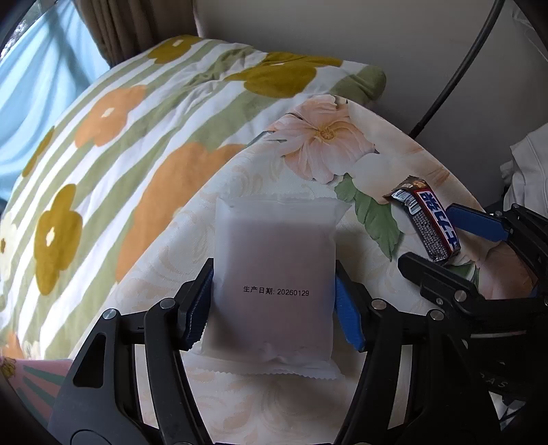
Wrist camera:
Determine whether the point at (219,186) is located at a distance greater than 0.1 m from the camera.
yes
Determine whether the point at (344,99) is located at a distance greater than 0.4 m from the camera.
no
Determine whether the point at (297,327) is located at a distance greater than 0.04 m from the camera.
yes
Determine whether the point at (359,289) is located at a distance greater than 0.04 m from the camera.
yes
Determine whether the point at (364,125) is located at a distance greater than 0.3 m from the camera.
no
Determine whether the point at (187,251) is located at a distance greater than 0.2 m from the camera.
no
